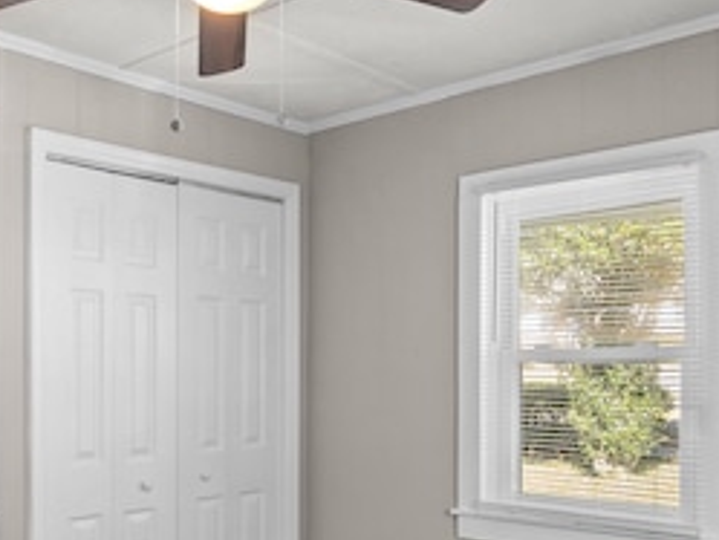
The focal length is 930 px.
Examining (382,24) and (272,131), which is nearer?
(382,24)

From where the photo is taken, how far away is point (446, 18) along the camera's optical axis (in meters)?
3.23

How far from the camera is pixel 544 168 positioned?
3713mm

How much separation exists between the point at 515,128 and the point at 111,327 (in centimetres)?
173

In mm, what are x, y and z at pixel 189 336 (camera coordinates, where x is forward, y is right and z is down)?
(3797, -710, 275)

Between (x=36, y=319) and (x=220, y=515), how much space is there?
126cm

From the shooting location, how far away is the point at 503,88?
12.7 ft

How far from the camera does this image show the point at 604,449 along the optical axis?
3.56 metres

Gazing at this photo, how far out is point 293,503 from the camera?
4.17 meters

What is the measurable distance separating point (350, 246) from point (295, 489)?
1123 millimetres

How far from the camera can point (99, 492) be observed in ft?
11.0

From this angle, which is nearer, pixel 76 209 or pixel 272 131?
pixel 76 209

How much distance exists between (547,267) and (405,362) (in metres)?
0.69

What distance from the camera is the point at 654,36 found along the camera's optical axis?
11.5ft

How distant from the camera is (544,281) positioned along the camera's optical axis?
3765mm

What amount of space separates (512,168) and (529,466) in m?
1.14

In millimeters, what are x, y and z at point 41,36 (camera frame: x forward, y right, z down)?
(3168, -1097, -803)

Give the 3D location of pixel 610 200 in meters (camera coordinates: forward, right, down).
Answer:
(3.63, 0.87, -0.23)

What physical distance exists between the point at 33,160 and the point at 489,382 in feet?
6.37

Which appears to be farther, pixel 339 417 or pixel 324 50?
pixel 339 417

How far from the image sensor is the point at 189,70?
3606mm
